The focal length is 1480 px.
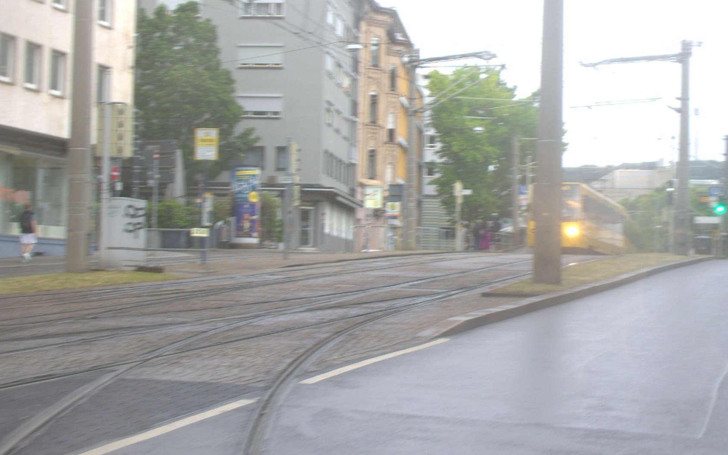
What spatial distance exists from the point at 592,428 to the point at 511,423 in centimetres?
58

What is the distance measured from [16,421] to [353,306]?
12.2m

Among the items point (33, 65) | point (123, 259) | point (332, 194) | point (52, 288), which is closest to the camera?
point (52, 288)

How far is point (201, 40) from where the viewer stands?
2882 inches

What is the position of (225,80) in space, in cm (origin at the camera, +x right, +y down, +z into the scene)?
(-677, -713, 7198)

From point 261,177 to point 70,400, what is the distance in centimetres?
5852

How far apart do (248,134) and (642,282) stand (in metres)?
49.4

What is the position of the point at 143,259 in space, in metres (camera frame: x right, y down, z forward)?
(-4.66, 0.67, 31.09)

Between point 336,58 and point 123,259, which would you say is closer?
point 123,259

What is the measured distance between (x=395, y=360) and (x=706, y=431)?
13.5 ft

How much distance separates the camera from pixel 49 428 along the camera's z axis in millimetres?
9711

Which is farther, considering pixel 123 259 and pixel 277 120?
pixel 277 120

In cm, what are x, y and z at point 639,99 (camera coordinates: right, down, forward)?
(1012, -465, 5417)

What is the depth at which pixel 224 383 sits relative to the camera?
1228 cm

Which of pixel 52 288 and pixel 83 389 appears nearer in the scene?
pixel 83 389

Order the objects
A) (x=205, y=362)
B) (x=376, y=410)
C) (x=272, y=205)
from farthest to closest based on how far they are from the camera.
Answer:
(x=272, y=205)
(x=205, y=362)
(x=376, y=410)

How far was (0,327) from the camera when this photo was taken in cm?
1748

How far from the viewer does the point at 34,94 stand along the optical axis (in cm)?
4460

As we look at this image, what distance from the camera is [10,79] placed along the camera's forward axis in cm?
4332

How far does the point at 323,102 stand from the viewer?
78.1 m

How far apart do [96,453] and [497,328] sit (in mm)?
10353

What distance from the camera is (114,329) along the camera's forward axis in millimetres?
17127

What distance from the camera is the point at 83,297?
23.2 meters
